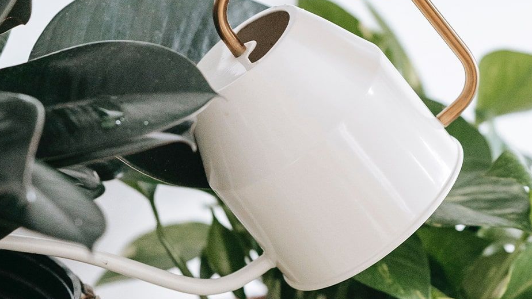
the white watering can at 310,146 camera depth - 0.55 m
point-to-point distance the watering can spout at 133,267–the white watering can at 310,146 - 0.12 m
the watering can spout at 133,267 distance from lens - 0.58 m
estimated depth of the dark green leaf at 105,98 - 0.52 m
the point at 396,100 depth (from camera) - 0.58 m
